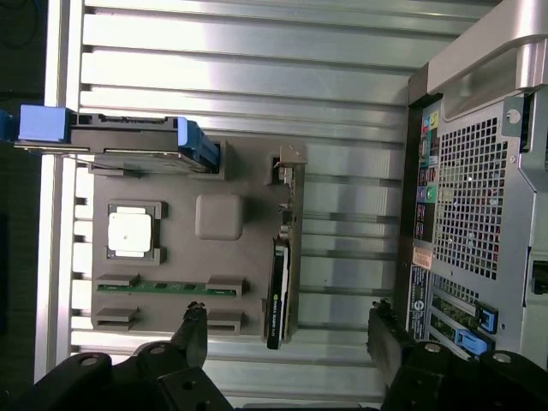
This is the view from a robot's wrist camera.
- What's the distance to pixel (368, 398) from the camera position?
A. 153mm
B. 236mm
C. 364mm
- C.
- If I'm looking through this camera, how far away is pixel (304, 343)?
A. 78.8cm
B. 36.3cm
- B.
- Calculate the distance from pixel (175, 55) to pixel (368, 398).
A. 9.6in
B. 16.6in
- B.
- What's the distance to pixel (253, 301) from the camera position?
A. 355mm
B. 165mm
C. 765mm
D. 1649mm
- A.
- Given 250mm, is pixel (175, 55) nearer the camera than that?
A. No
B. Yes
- A.
